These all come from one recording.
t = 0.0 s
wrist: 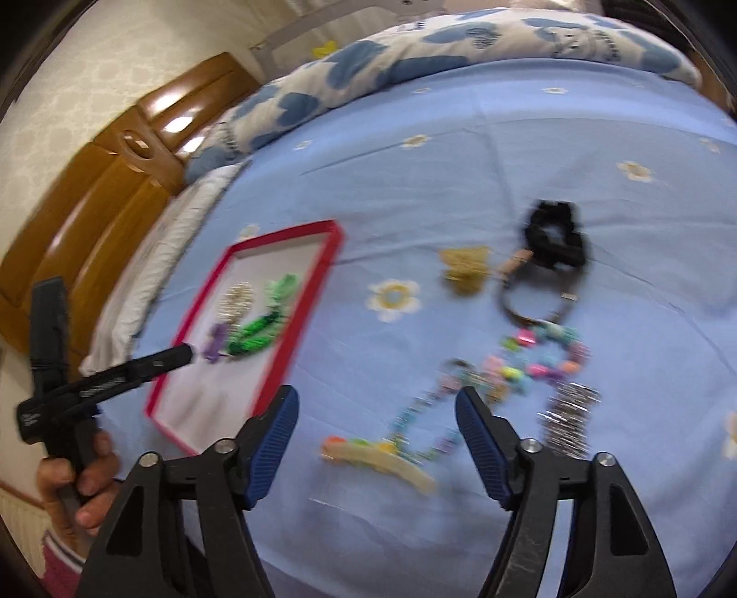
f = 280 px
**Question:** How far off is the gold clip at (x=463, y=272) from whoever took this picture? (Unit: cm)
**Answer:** 20.7

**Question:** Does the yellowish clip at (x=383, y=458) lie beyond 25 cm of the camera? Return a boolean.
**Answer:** False

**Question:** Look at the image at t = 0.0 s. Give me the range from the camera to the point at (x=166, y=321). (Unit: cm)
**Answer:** 43.0

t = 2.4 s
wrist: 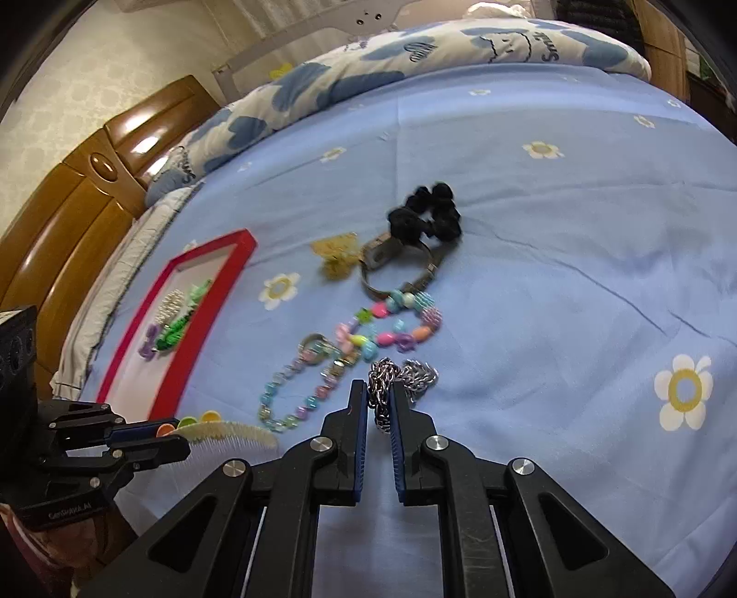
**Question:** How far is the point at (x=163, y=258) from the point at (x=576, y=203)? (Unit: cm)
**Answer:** 72.8

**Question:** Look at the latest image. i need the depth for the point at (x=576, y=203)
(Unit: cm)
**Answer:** 19.3

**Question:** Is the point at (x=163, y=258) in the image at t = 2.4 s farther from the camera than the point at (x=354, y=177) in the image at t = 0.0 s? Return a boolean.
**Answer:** True

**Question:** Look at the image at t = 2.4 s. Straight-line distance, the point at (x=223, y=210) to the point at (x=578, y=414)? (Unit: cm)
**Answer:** 60.6

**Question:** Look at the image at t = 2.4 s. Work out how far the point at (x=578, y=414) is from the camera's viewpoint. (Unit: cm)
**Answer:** 11.1

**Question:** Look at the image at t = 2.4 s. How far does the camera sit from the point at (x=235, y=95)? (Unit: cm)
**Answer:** 120.1

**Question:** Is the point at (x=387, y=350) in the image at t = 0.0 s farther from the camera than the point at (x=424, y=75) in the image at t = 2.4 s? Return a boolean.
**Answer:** False

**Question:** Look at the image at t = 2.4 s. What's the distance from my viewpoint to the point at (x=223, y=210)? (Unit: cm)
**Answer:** 47.9

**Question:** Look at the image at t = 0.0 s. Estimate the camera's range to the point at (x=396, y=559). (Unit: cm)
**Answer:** 12.6

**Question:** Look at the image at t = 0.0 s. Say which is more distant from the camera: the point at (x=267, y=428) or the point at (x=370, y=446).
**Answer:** point at (x=370, y=446)

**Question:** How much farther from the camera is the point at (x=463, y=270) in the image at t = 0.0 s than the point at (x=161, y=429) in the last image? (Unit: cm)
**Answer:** 7.6

